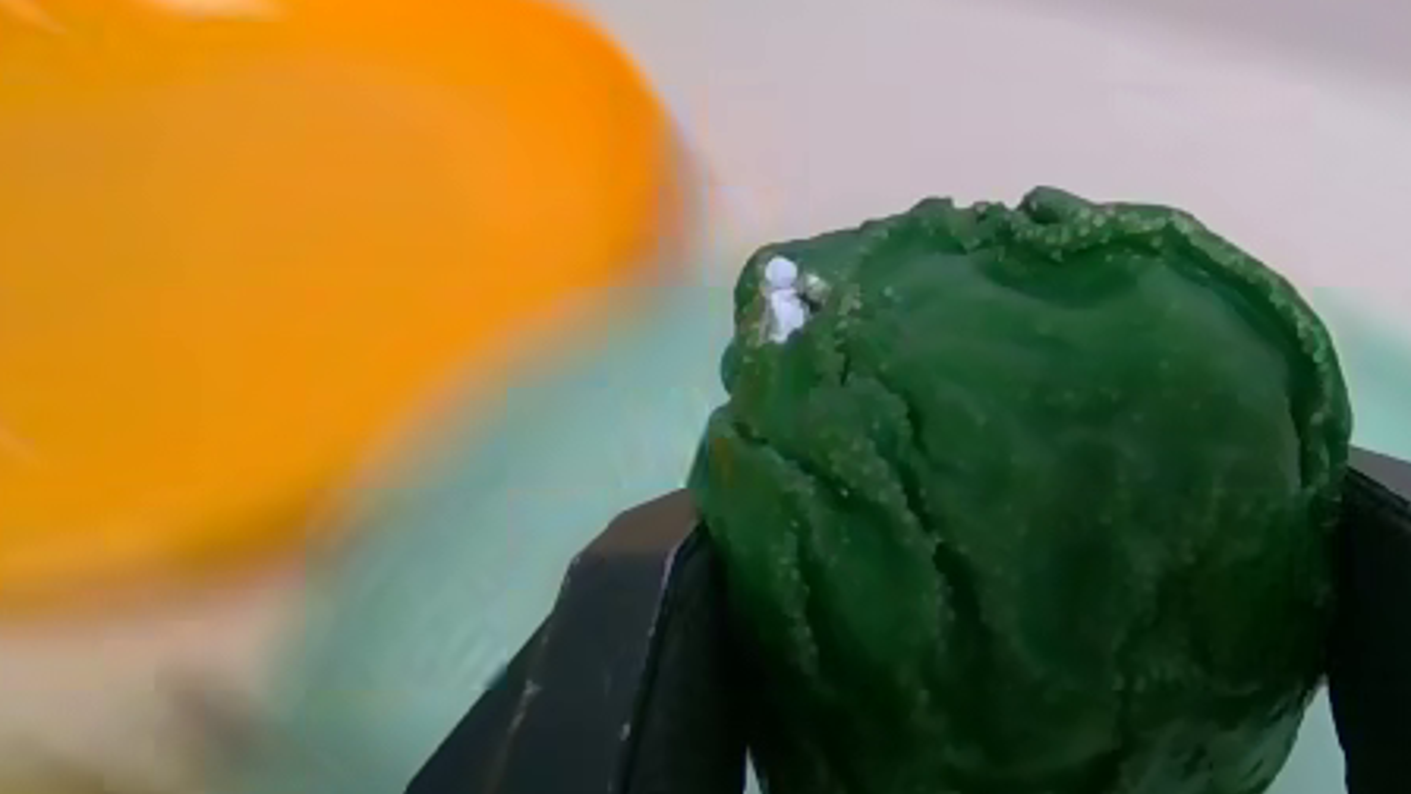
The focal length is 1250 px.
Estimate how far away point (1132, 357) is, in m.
0.08
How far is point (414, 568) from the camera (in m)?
0.18
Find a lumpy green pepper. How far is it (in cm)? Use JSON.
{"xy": [1018, 471], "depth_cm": 7.5}
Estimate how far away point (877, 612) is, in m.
0.08
